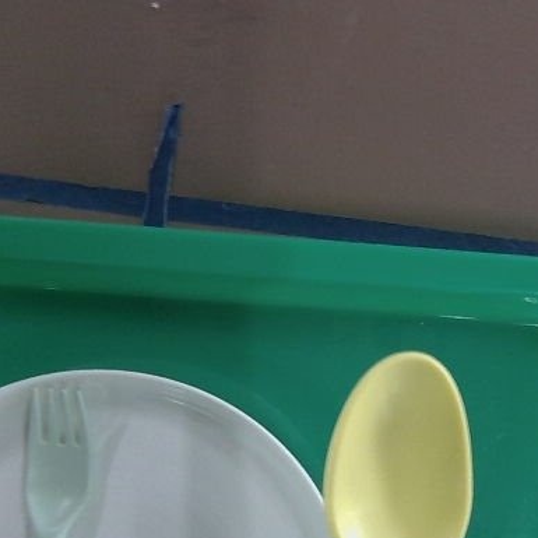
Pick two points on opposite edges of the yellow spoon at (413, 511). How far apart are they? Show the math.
True size ≈ 3.5 cm
Endpoints: (326, 511), (470, 511)
Apparent size = 470 - 326 = 144 px
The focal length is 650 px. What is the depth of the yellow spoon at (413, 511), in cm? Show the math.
Depth = focal length * true size / apparent size = 650 * 3.5 / 144 = 15.8 cm
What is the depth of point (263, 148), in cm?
25.5
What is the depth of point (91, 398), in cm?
24.3
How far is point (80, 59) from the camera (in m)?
0.250
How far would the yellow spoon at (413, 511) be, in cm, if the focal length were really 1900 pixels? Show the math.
Depth = focal length * true size / apparent size = 1900 * 3.5 / 144 = 46.2 cm
